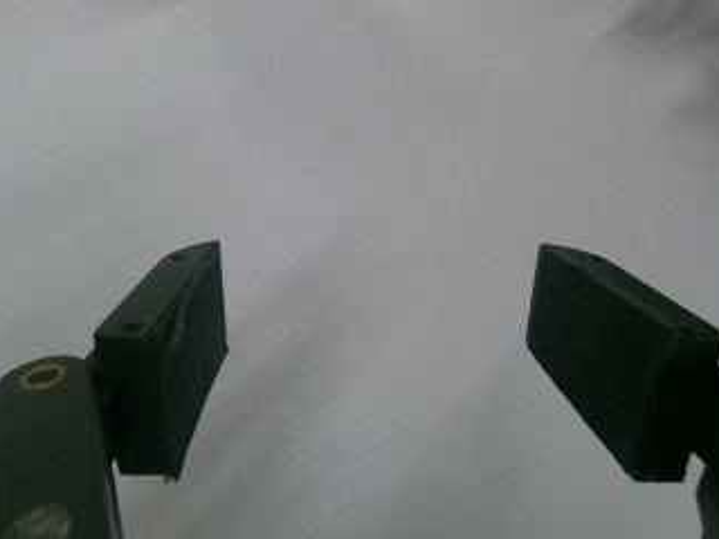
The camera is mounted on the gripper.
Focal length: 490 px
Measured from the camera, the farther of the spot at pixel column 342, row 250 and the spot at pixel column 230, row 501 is the spot at pixel column 342, row 250.
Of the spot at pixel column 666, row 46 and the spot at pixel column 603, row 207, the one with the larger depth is the spot at pixel column 666, row 46.
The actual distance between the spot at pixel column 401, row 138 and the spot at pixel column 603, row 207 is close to 4 inches.
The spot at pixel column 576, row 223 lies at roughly 9 inches from the camera.
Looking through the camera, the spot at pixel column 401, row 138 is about 8 inches away.
